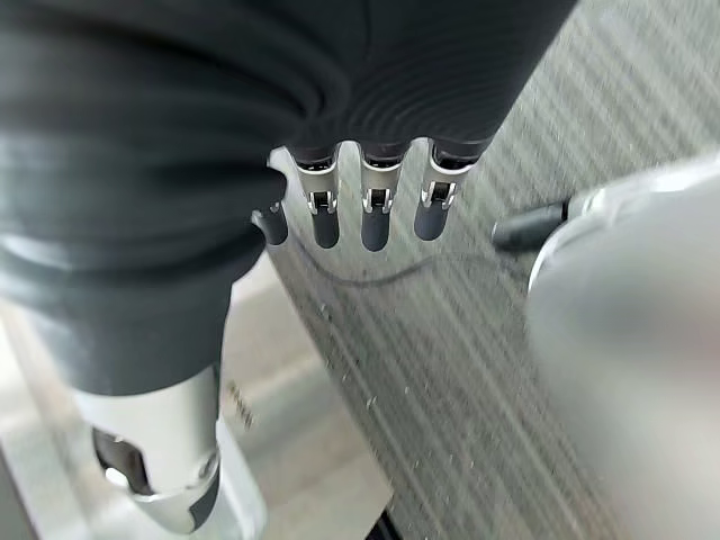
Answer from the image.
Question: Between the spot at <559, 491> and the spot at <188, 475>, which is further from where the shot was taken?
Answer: the spot at <559, 491>

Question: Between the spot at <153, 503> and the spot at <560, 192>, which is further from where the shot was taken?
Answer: the spot at <560, 192>

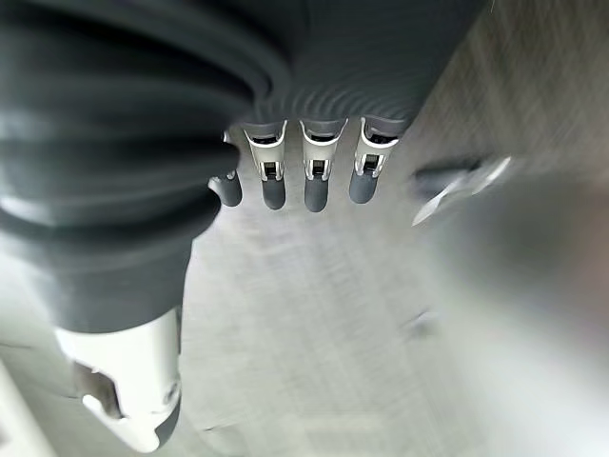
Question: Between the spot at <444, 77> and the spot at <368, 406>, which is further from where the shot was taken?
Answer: the spot at <368, 406>

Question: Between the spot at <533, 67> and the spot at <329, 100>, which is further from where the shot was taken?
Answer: the spot at <533, 67>

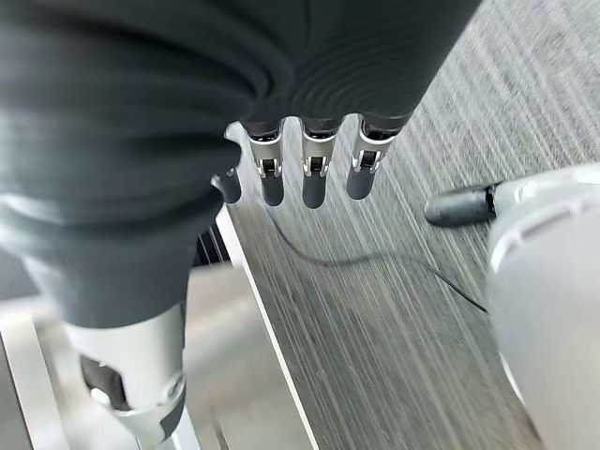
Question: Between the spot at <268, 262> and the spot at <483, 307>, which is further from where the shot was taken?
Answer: the spot at <268, 262>

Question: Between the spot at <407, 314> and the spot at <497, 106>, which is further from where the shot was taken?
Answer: the spot at <407, 314>

